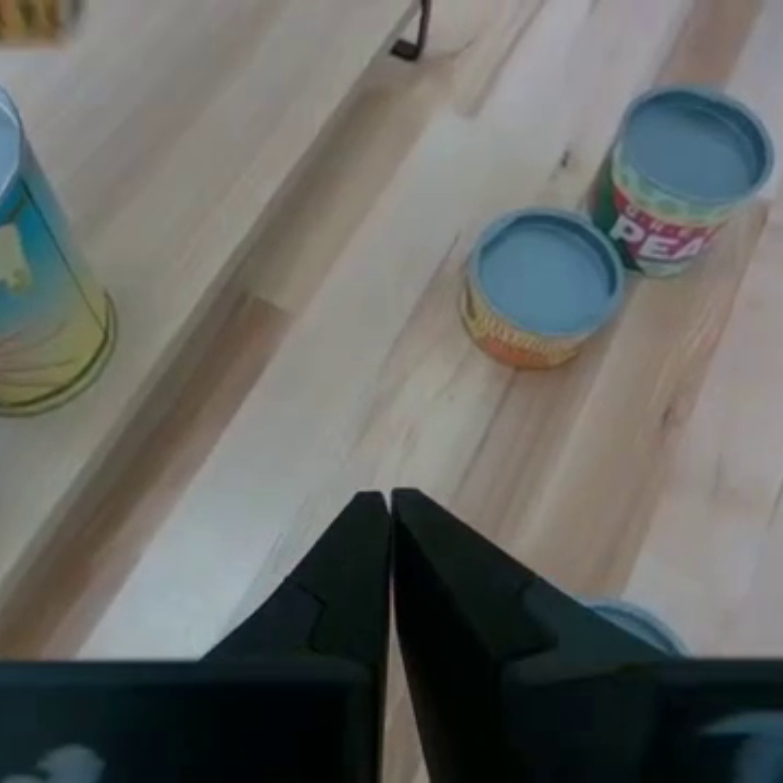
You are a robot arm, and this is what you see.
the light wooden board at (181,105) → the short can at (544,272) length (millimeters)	178
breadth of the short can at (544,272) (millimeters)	72
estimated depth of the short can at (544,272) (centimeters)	30.8
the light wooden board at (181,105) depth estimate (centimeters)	31.6
